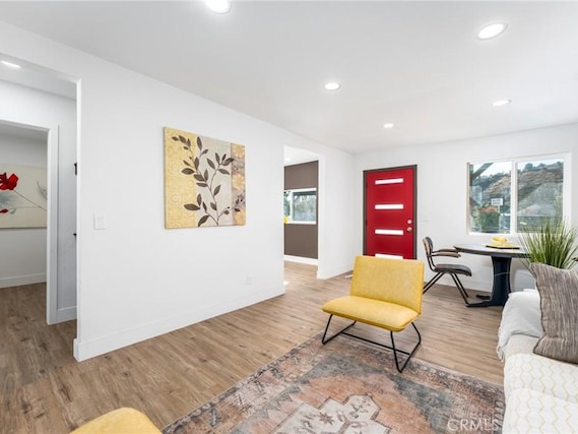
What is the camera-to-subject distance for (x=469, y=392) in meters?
1.85

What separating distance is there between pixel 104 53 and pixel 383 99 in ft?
8.81

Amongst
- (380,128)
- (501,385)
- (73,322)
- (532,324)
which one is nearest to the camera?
(532,324)

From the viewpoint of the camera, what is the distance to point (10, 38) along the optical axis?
1.96 m

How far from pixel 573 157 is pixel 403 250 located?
2690 mm

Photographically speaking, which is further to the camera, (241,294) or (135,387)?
(241,294)

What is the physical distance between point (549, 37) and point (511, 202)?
2978 millimetres

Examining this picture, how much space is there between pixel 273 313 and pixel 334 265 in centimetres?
227

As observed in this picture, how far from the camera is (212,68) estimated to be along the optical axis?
2487 millimetres

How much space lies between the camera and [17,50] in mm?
1988

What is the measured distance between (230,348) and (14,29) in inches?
115

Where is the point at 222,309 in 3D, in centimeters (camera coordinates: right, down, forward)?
(-80, 112, 334)

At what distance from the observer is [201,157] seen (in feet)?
10.2

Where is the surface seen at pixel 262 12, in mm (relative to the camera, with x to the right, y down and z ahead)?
(-170, -1314, 1769)

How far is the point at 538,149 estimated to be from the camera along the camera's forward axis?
396cm

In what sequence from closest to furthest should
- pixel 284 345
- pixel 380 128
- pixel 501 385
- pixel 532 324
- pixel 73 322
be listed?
pixel 532 324, pixel 501 385, pixel 284 345, pixel 73 322, pixel 380 128

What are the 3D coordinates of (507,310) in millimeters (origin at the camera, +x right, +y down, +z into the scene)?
(1421, 608, 1762)

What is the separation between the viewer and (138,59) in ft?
7.77

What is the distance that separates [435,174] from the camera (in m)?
4.83

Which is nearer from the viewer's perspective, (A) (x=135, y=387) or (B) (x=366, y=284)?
(A) (x=135, y=387)

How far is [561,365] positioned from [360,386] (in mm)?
1143

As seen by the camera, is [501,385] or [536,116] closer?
[501,385]

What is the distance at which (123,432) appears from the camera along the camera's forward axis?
3.25 ft
